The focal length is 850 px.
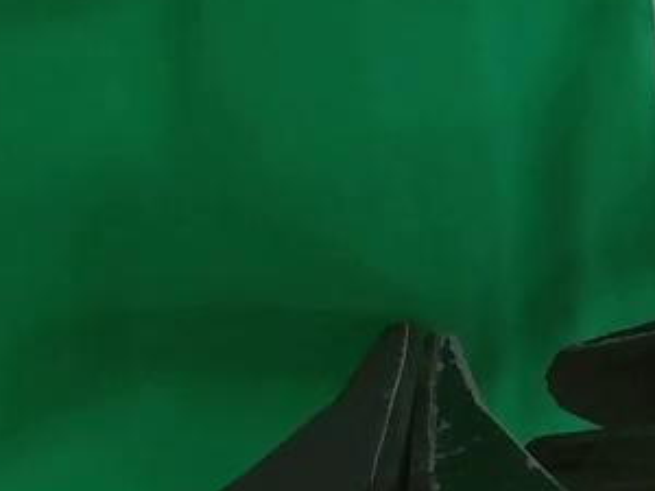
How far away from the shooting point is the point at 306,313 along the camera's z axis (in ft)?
0.532

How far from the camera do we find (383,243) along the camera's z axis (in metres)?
0.159

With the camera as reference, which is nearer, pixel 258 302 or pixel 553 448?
pixel 553 448

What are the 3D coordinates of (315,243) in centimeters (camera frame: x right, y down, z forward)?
(-0.2, -0.1, 15.7)

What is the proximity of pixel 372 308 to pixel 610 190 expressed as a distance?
66 millimetres

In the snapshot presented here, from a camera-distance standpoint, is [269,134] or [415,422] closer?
[415,422]

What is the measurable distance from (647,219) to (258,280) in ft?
0.312

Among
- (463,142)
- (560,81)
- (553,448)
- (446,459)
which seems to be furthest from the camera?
(560,81)

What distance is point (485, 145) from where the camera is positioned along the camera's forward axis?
161 mm

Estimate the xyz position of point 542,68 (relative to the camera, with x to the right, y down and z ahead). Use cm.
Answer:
(4.6, -3.8, 17.6)

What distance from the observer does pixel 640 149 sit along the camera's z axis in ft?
0.629

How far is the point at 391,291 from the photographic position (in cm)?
16.3

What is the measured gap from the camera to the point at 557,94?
0.180 metres

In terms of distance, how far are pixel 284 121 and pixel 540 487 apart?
0.086 m

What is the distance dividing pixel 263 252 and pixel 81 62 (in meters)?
0.044

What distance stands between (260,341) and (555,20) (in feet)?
0.300

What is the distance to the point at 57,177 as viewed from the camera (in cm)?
14.6

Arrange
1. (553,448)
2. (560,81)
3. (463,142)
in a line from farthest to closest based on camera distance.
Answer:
(560,81), (463,142), (553,448)

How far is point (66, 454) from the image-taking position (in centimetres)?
15.9

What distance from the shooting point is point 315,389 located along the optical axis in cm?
16.8

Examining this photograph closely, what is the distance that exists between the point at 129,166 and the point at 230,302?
3.0cm

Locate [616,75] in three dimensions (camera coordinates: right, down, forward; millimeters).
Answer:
(66, -39, 187)

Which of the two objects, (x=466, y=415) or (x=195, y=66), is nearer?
(x=466, y=415)
